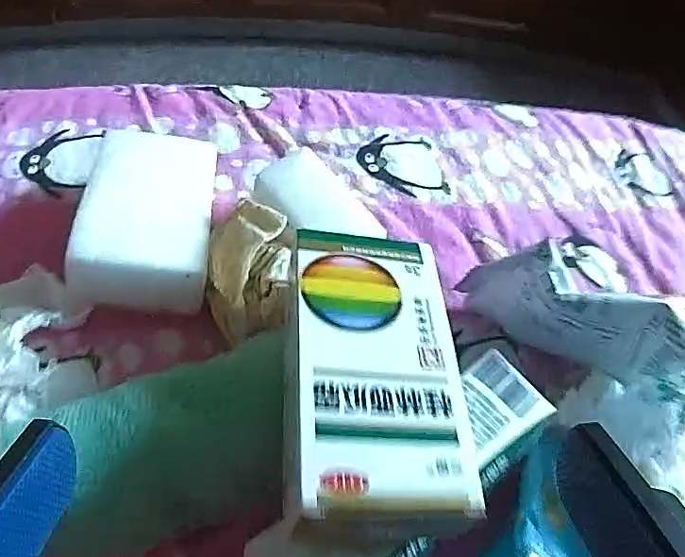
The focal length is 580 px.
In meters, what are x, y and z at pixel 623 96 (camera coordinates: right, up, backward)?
(0.809, 0.516, -1.478)

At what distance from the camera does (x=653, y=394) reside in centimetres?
20.2

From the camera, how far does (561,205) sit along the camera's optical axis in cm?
34.6

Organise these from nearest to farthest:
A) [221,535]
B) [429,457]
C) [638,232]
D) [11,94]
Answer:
[429,457] < [221,535] < [11,94] < [638,232]

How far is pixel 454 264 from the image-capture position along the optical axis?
0.986 feet

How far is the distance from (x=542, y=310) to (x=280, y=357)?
106mm

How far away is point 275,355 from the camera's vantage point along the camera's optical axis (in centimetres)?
20.4

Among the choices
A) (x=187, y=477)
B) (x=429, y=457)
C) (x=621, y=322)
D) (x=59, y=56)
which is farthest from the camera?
(x=59, y=56)

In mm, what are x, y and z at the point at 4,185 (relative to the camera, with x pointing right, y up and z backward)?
(-179, 49, -270)

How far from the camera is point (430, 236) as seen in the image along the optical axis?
309mm

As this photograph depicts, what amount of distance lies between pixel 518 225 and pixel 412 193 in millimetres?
65

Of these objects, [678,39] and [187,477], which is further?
[678,39]

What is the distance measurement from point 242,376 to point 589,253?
22.8 centimetres

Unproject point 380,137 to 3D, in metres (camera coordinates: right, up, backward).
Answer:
(0.023, 0.085, -0.347)

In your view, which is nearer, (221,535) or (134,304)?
(221,535)

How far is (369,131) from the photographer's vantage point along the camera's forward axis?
0.348m

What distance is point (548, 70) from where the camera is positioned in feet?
4.802

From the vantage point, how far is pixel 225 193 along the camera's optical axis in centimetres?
29.7

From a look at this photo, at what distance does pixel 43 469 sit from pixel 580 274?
0.295 metres

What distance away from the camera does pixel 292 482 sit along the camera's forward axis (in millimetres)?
150

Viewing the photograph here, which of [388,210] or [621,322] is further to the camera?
[388,210]

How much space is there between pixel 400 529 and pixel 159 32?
126.1 cm

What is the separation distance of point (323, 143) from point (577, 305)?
0.585 feet
